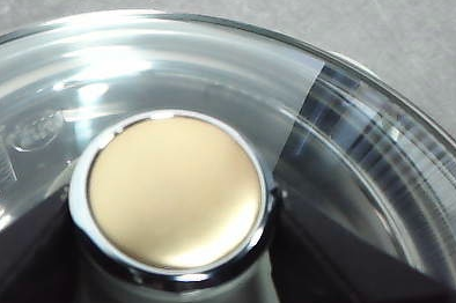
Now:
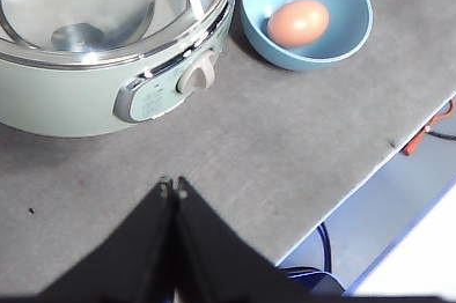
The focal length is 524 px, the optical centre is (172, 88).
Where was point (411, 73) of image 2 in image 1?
out of view
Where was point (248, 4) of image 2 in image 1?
out of view
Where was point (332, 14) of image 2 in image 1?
out of view
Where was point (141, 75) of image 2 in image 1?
out of view
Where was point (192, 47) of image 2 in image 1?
out of view
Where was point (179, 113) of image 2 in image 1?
out of view
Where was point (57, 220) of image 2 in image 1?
out of view
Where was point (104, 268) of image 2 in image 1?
on the gripper
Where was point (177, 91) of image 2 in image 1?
out of view
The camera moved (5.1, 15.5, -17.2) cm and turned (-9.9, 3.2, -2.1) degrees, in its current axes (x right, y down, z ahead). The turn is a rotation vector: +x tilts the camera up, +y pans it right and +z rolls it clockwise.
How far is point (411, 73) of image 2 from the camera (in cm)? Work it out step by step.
Same point in image 1: out of view, so can't triangulate
Depth ≈ 51.2 cm
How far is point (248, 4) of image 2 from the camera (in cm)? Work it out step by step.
Same point in image 1: out of view, so can't triangulate
Depth ≈ 49.3 cm
